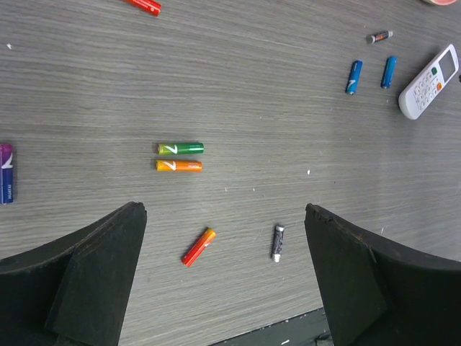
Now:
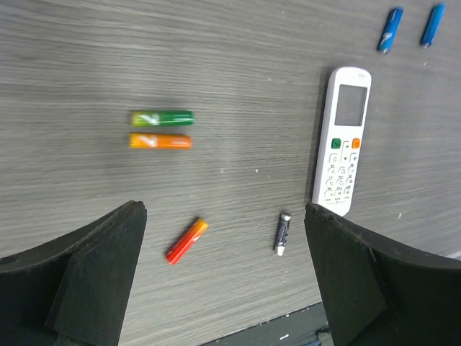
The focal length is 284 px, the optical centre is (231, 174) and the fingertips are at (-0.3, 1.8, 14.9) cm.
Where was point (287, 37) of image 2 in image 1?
[272, 85]
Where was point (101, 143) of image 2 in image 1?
[135, 167]
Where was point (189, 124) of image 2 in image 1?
[200, 152]
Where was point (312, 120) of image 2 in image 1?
[297, 148]
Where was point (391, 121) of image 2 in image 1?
[364, 148]
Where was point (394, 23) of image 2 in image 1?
[356, 72]
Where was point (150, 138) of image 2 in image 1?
[171, 164]
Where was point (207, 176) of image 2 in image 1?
[214, 193]
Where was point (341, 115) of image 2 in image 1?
[320, 143]
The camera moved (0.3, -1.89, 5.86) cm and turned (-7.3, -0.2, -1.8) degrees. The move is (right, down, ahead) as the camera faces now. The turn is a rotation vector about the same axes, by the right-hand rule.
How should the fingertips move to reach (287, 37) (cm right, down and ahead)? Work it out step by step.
In image 1: (272, 85)
Lens distortion: small
Corrected for the turn = (272, 85) rotated by (7.3, 0.2, 1.8) degrees = (279, 45)
Shift in x = 279 − 287 = -8 px, too small to triangulate
Depth ≈ 23.1 cm
Right of the camera ≈ 4.6 cm
Down from the camera ≈ -11.3 cm
From the fingertips = (right, down, depth) − fingertips = (4.6, -11.3, 23.1) − (-0.3, 1.8, 14.9) = (4.9, -13.1, 8.2) cm
Would the fingertips close on that exact spot? no
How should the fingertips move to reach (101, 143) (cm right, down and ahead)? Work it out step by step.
In image 1: (135, 167)
Lens distortion: small
Corrected for the turn = (135, 167) rotated by (7.3, 0.2, 1.8) degrees = (136, 127)
Shift in x = 136 − 101 = 35 px
Pixels from centre = 136 − 231 = -95 px
Depth = (focal length × move right − pixels from centre × move ahead) / shift = (284 × 0.3 − (-95) × 5.86) / 35 = (85.2 − (-556.7)) / 35 = 641.9 / 35 = 18.3 cm
Right of the camera = (x − centre x) × depth / focal length = (101 − 231) × 18.3 / 284 = -8.4 cm
Down from the camera = (y − centre y) × depth / focal length = (143 − 174) × 18.3 / 284 = -2.0 cm
From the fingertips = (right, down, depth) − fingertips = (-8.4, -2.0, 18.3) − (-0.3, 1.8, 14.9) = (-8.1, -3.8, 3.4) cm
Would the fingertips close on that exact spot? no
